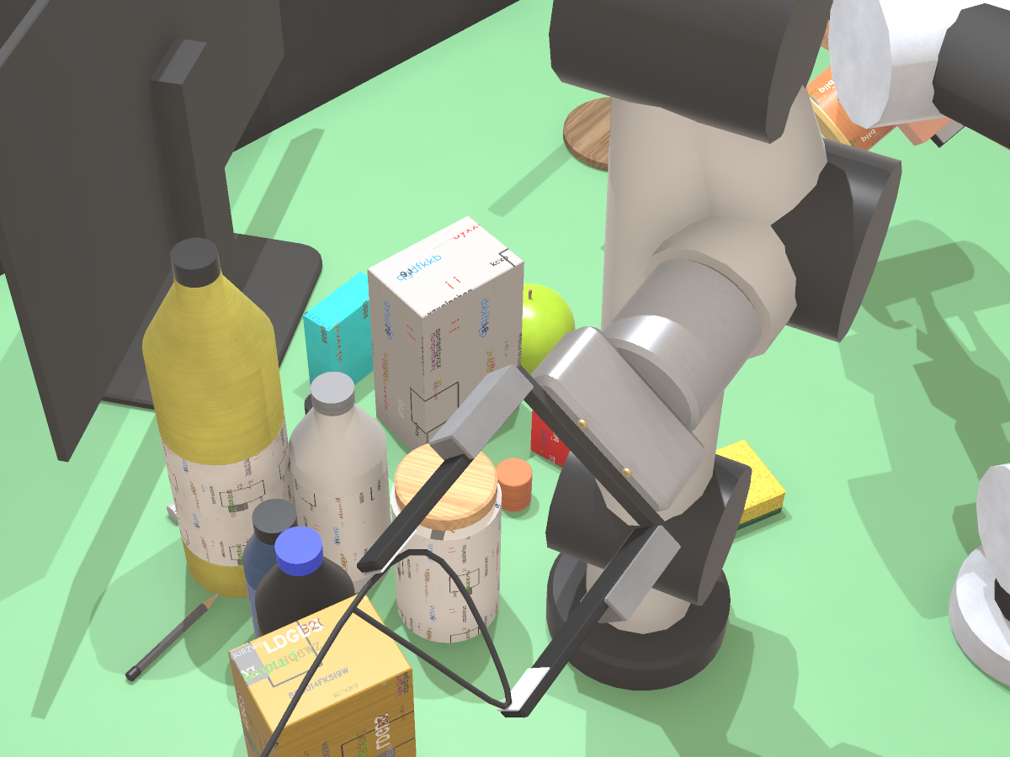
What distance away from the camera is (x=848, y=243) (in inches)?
32.83

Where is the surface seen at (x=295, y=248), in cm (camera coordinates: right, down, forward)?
(-19.1, -11.9, 148.0)

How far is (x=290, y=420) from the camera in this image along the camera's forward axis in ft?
4.424

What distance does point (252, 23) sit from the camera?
141.6 centimetres

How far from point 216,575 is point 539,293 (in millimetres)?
358

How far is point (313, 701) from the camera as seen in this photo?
0.963 metres

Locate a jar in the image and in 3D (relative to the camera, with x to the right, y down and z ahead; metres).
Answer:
(456, 541), at (-0.033, 0.111, 1.105)

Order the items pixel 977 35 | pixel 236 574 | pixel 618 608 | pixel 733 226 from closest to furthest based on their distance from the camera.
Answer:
pixel 618 608 → pixel 733 226 → pixel 977 35 → pixel 236 574

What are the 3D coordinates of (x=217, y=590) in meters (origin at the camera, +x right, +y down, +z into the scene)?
(-0.217, 0.159, 1.221)

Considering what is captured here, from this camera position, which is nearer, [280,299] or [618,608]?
[618,608]

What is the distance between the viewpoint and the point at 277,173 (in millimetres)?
1568

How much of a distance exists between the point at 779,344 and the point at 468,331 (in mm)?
320

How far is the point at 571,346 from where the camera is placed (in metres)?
0.802

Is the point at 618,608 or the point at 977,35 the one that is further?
the point at 977,35

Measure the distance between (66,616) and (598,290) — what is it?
54.8cm

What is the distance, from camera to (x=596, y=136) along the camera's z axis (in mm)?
1593

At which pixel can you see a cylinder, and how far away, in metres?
(514, 484), 1.263 metres

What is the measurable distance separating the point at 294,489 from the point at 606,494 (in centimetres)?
24.3

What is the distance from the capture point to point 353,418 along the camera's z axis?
3.695 feet
